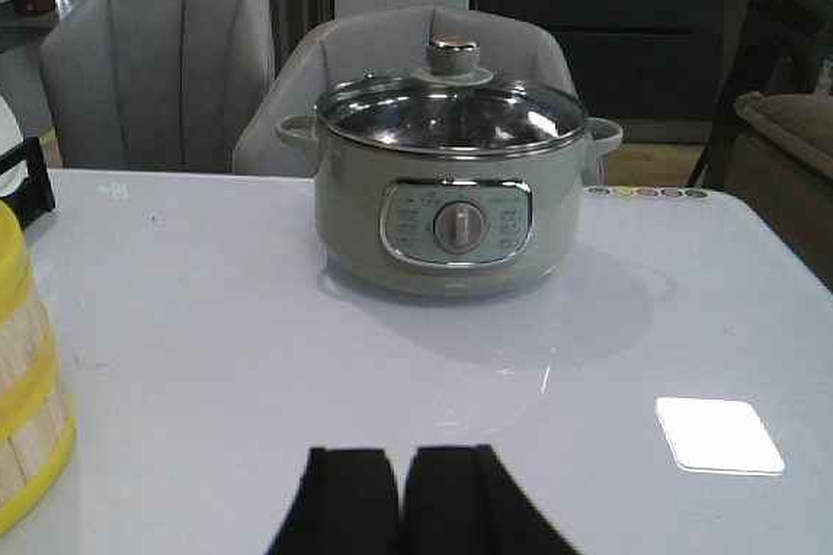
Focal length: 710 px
After spinning the image a full circle, would the steamer basket seen at (2, 407) lie right or left of centre?
Options: left | right
=> left
If the goal is to get the steamer basket seen at (2, 407) nearer the photo's vertical midline, should I tap its left or right side?
Options: left | right
=> left
